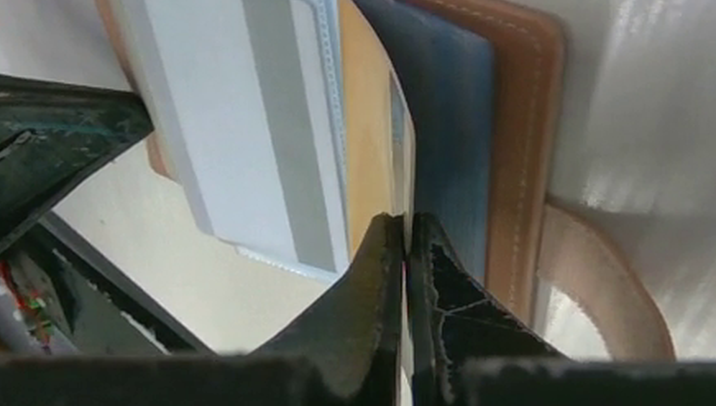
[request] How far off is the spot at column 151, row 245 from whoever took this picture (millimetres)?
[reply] 330 mm
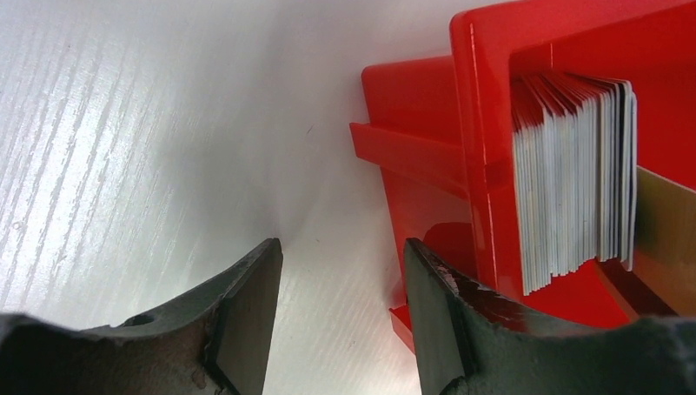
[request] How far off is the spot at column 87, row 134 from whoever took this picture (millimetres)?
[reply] 118 mm
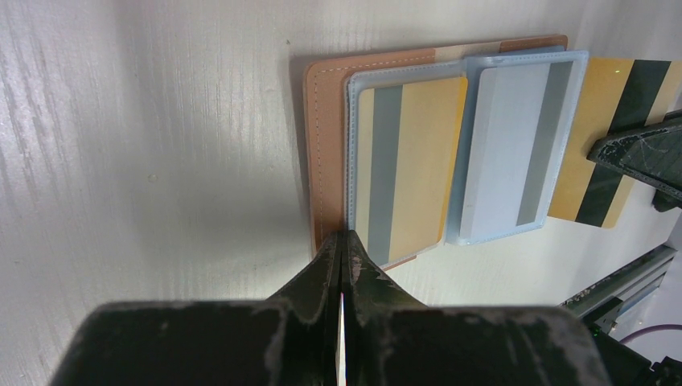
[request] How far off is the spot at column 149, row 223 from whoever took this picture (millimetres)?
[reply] 107 mm
